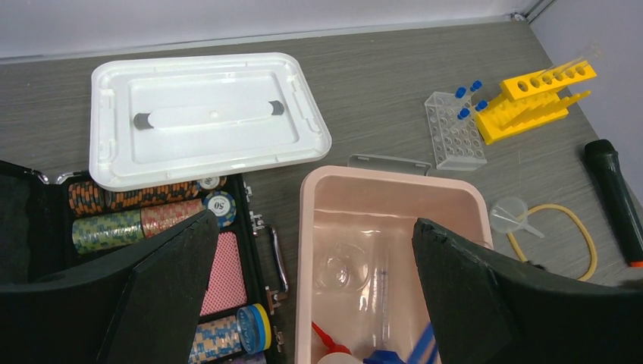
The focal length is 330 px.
So in this frame, is the poker chip case near <41, 254> off to the right or the left of the gripper? Answer: Left
Seen from the wrist camera, is moving the poker chip case near <41, 254> toward the lid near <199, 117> a move to the right or to the left? Answer: Right
So if the arm pushes the gripper 100 millimeters forward, do the fingertips end up past the poker chip case near <41, 254> or not? Write 1 for yes and 0 for no. Answer: 1
Looking at the frame, which way is the lid from the poker chip case near <41, 254>, up or down? Answer: Up
